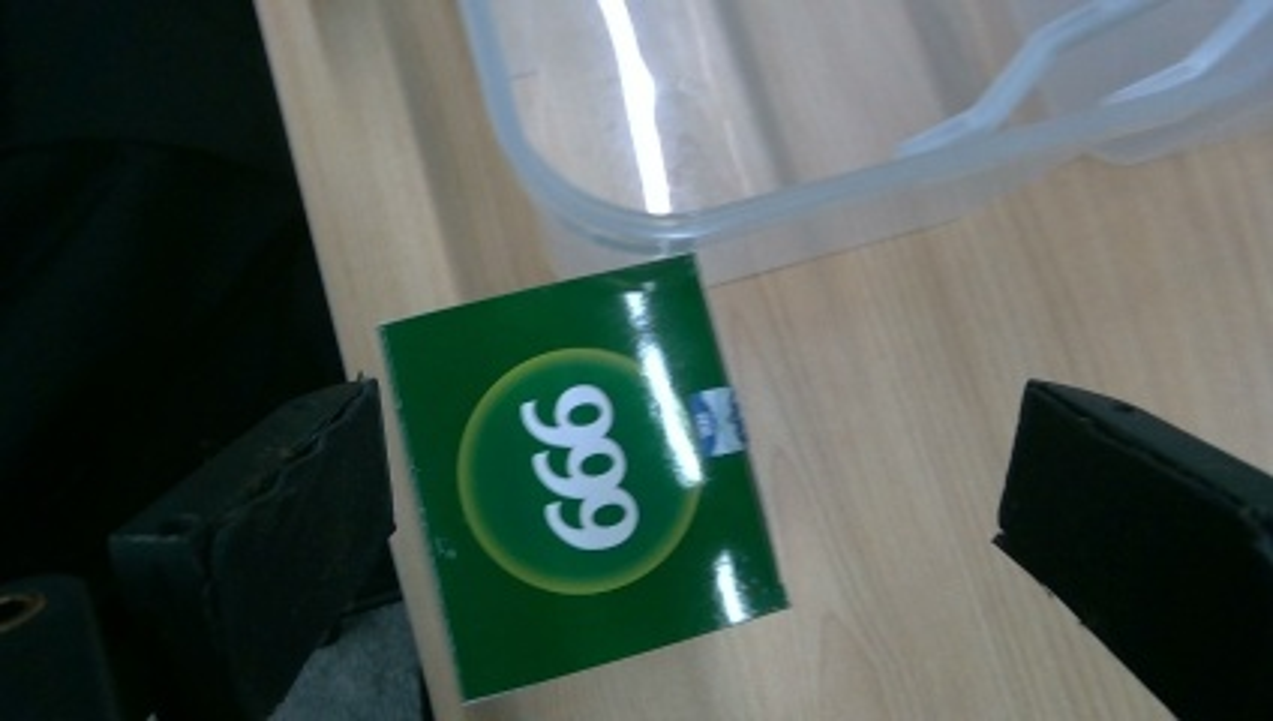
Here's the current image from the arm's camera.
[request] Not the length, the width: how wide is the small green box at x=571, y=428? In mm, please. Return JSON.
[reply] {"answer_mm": 72}
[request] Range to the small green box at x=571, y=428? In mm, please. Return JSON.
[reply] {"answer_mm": 144}
